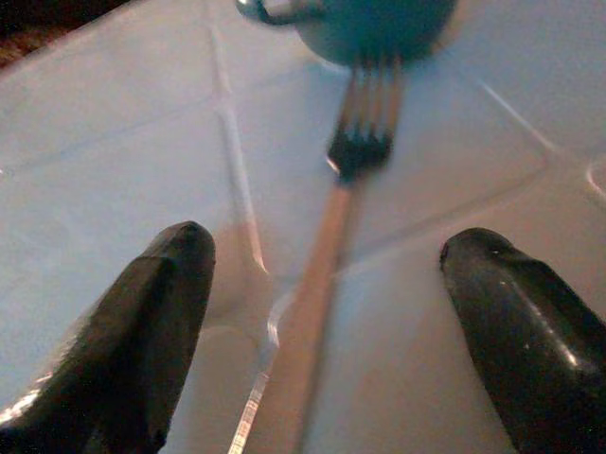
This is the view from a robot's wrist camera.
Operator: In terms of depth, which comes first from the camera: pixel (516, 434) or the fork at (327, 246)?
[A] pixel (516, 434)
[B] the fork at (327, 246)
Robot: A
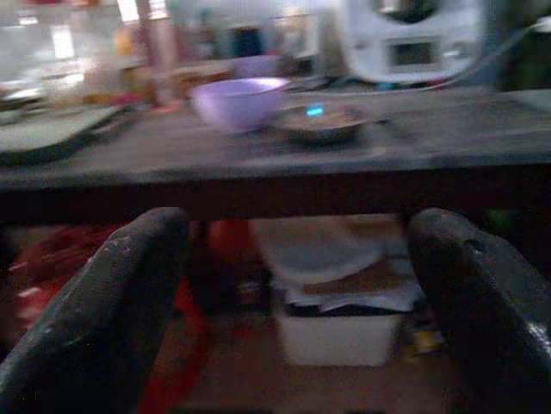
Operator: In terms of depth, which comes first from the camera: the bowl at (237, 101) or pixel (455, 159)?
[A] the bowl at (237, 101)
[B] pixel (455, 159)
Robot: B
